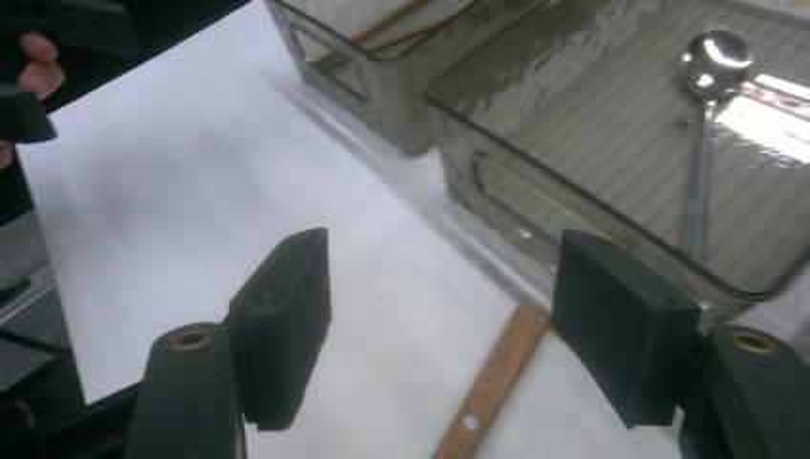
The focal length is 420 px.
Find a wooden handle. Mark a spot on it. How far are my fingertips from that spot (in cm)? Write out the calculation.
Where the fingertips would meet: pixel (437, 253), depth ~ 11.2 cm
Wooden handle: pixel (528, 326), depth ~ 19.5 cm
Ahead = object depth - fingertip depth = 19.5 - 11.2 = 8.3 cm
Right of the fingertips ~ 4.9 cm
Down from the fingertips ~ 3.9 cm
Distance = sqrt(ahead**2 + right**2 + down**2) = sqrt(8.3**2 + 4.9**2 + 3.9**2) = 10.4 cm
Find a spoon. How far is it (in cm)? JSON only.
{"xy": [715, 60], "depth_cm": 24.2}
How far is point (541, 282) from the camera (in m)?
0.21
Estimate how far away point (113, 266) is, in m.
0.28
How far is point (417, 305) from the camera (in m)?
0.22
